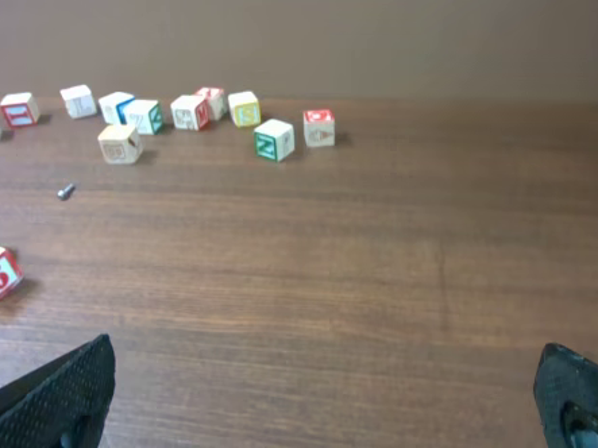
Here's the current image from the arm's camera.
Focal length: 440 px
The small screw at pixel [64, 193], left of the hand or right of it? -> left
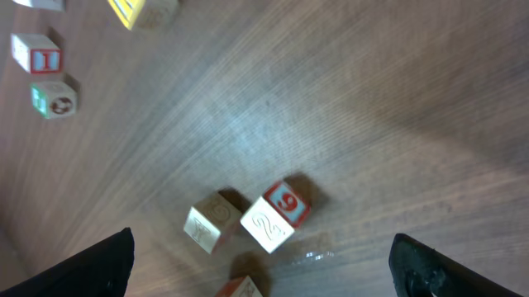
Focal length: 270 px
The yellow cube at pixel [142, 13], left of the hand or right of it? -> left
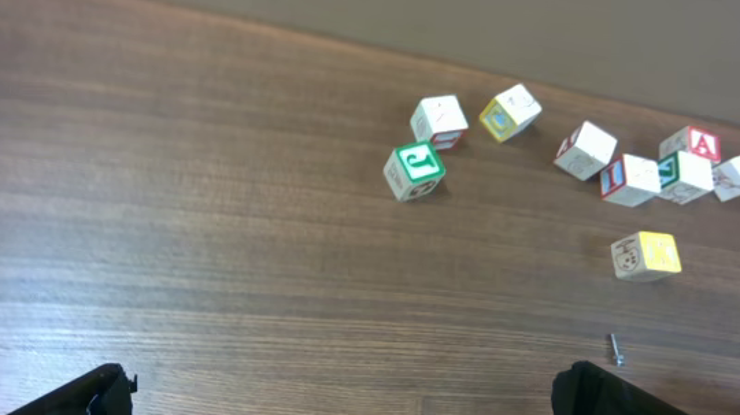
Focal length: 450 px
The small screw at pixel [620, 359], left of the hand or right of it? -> right
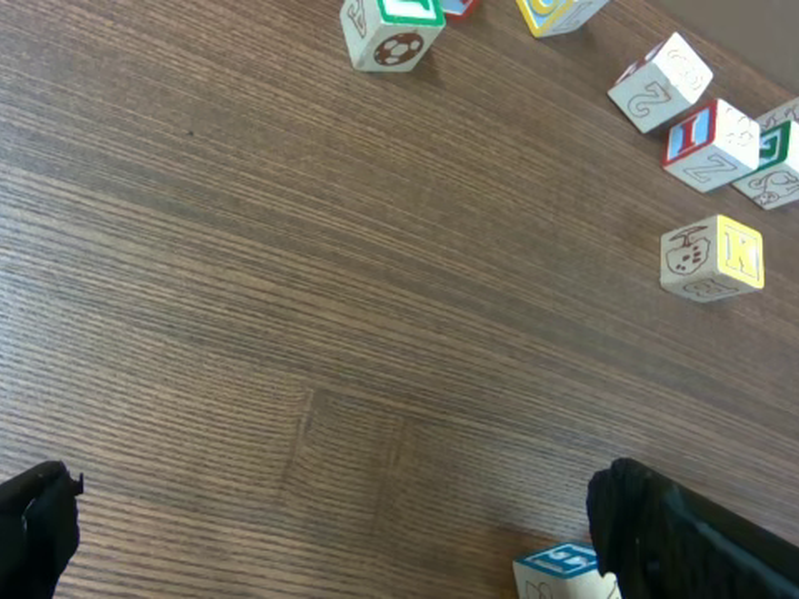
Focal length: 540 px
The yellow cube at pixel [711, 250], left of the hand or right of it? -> right
